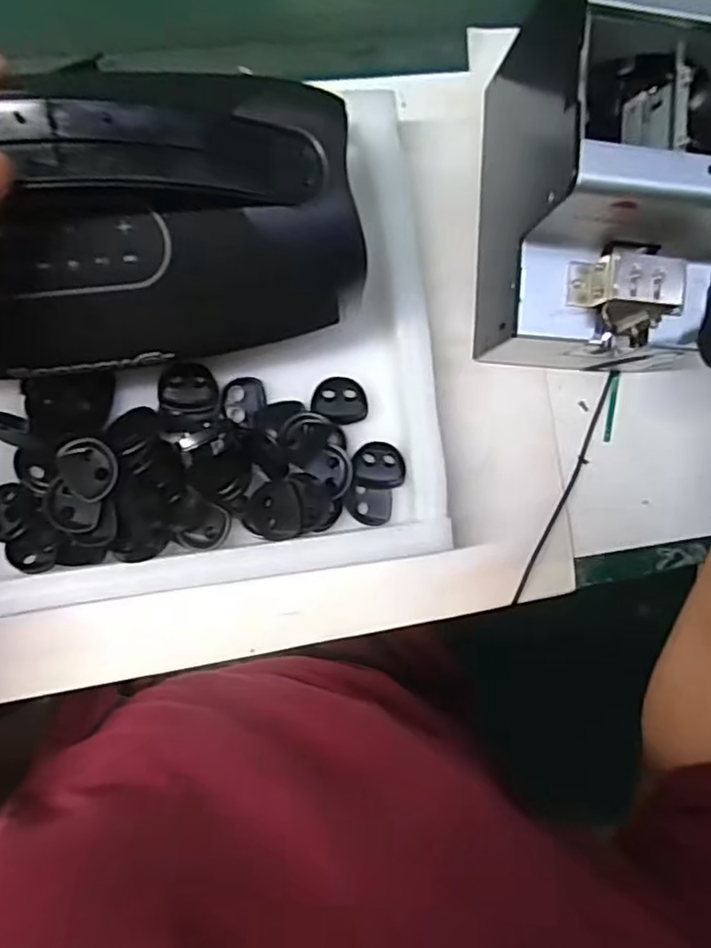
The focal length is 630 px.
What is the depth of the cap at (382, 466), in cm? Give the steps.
Endpoints: (352, 466), (406, 466)
Real span ≈ 3.5 cm
Span in pixels = 406 - 352 = 54 px
Distance from the camera = focal length × real span / span in pixels = 630 × 3.5 / 54 = 40.8 cm
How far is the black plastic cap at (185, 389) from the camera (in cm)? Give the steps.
Endpoints: (157, 389), (219, 389)
Real span ≈ 3.8 cm
Span in pixels = 219 - 157 = 62 px
Distance from the camera = focal length × real span / span in pixels = 630 × 3.8 / 62 = 38.6 cm
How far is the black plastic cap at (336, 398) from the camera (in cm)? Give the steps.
Endpoints: (310, 402), (368, 402)
Real span ≈ 3.6 cm
Span in pixels = 368 - 310 = 58 px
Distance from the camera = focal length × real span / span in pixels = 630 × 3.6 / 58 = 39.1 cm
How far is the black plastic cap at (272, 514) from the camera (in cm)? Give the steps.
Endpoints: (273, 480), (273, 541)
Real span ≈ 3.7 cm
Span in pixels = 541 - 480 = 61 px
Distance from the camera = focal length × real span / span in pixels = 630 × 3.7 / 61 = 38.2 cm
